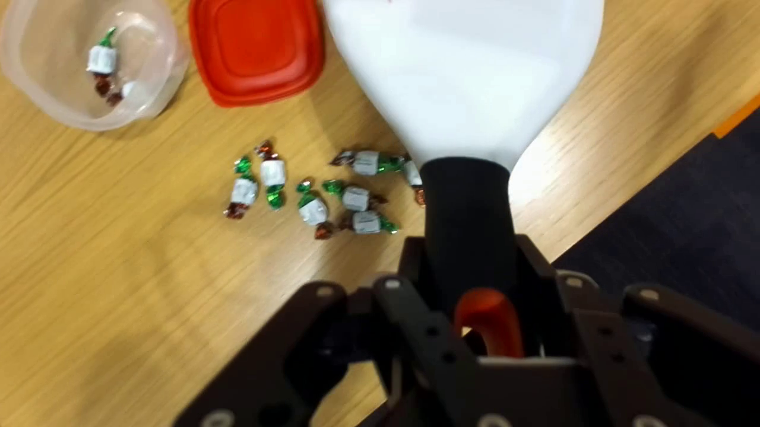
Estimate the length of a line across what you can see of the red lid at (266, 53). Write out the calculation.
Physical size ≈ 11.7 cm
Edge pixels: (193, 53), (325, 53)
Apparent size = 325 - 193 = 132 px
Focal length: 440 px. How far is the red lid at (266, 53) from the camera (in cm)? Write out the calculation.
Depth = focal length · physical size / apparent size = 440 · 11.7 / 132 = 39.0 cm
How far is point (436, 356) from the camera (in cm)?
8.8
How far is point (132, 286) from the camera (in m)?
0.409
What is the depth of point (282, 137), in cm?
39.6
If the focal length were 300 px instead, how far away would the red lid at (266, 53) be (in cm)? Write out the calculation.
Depth = focal length · physical size / apparent size = 300 · 11.7 / 132 = 26.6 cm
